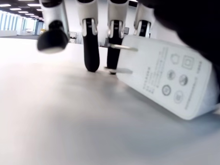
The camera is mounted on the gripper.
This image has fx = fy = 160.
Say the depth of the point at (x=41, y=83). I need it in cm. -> I'd say 7.7 cm.
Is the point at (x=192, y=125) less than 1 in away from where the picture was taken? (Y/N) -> N.
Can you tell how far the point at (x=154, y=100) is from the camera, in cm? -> The depth is 7.6 cm.
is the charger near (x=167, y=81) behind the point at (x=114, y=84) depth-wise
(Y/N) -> N.
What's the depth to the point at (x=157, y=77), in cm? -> That's 7.5 cm.
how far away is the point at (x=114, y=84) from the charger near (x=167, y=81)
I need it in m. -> They're about 0.037 m apart.
